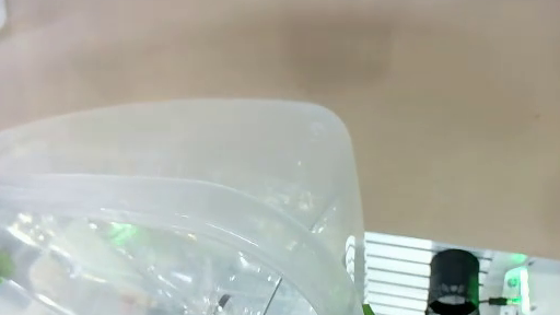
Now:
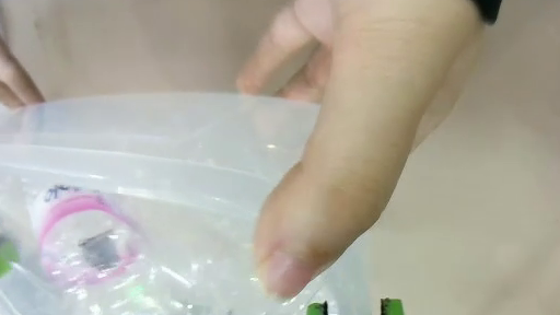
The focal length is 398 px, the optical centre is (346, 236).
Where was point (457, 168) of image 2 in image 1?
out of view
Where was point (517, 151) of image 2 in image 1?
out of view
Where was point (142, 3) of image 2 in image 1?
out of view
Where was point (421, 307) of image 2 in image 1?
[463, 153]
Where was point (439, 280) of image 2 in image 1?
[482, 98]
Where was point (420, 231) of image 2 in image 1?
[447, 13]
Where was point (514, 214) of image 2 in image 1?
out of view
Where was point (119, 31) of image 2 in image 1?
out of view
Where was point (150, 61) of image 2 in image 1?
out of view
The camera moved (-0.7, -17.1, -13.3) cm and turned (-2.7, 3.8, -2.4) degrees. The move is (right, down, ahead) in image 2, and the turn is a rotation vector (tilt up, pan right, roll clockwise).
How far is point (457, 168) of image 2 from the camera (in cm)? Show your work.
In image 1: out of view, so can't triangulate
Depth ≈ 33.2 cm
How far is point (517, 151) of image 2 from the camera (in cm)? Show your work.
In image 1: out of view, so can't triangulate
Depth ≈ 30.7 cm
